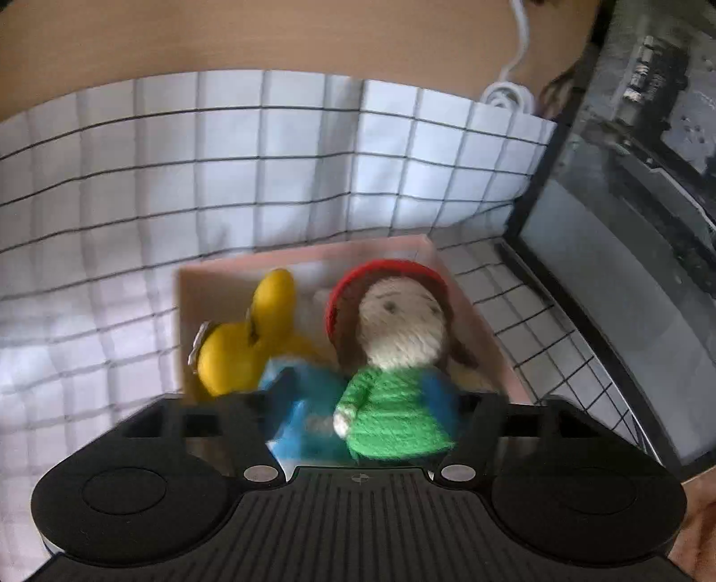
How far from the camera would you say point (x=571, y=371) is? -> 11.2in
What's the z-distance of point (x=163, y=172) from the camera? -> 8.1in
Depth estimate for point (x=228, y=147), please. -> 8.6in
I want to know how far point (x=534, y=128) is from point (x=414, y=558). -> 13.8in
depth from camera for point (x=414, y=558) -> 1.5in
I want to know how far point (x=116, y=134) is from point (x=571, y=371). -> 17.7in
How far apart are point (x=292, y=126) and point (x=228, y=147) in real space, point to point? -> 2.0in
